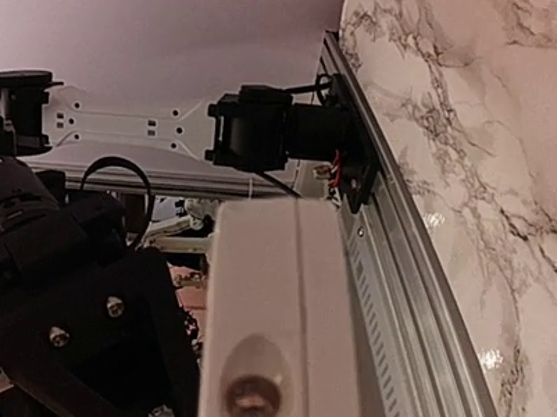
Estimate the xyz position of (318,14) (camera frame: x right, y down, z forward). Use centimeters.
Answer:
(5.7, -26.5, 62.0)

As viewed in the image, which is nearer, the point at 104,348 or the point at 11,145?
the point at 104,348

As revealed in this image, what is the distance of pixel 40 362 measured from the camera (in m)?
0.126

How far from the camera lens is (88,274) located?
150 mm

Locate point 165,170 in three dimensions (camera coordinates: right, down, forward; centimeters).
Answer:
(-19.2, -6.5, 80.0)

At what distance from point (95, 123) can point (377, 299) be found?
0.327 meters

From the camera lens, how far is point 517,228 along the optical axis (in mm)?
228

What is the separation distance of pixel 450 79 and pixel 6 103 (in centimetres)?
42.0

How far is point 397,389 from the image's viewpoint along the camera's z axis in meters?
0.348

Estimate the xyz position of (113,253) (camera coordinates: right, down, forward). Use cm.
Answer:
(-5.8, 1.6, 16.2)

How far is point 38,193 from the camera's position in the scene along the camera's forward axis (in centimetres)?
20.4

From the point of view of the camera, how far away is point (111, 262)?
16.1 cm

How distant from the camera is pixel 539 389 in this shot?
19.5 cm

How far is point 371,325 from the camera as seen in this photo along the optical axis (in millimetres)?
413

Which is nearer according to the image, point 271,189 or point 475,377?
point 475,377

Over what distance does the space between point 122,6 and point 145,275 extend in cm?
56.2

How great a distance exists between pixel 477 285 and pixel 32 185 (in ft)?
0.806

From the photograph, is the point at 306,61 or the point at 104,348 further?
the point at 306,61

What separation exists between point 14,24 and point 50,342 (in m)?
0.643

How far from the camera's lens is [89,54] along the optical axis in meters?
0.642

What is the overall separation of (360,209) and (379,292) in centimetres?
10.1

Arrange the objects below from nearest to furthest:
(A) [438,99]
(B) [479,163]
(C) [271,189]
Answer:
(B) [479,163]
(A) [438,99]
(C) [271,189]

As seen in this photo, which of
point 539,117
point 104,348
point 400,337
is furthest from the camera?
point 400,337
